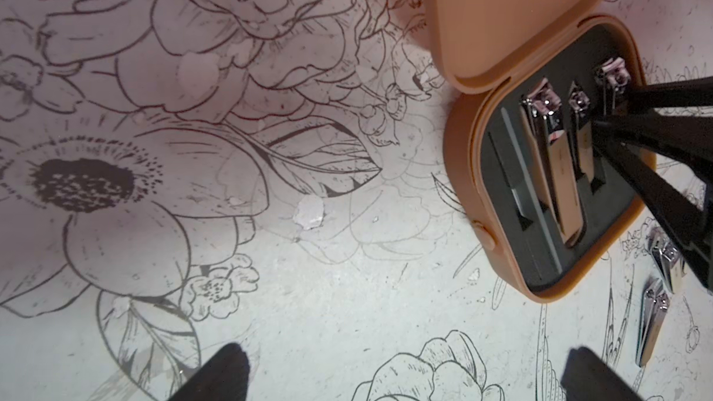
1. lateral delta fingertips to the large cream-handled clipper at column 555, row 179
Right 67 millimeters
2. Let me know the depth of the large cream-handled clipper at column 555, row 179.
182 millimeters
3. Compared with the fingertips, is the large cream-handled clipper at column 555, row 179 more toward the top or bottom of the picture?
Top
